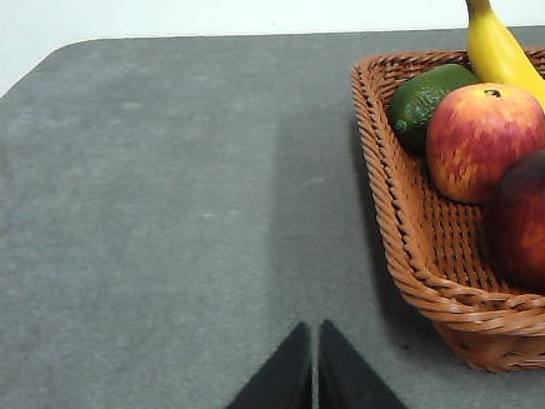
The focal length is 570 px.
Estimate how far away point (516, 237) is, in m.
0.276
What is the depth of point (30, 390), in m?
0.258
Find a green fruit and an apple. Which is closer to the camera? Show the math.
Green fruit: pixel (413, 104), depth: about 38.9 cm
Apple: pixel (485, 125), depth: about 32.2 cm
Compare the depths: 32.2 < 38.9
Closer: apple
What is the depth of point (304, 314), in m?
0.295
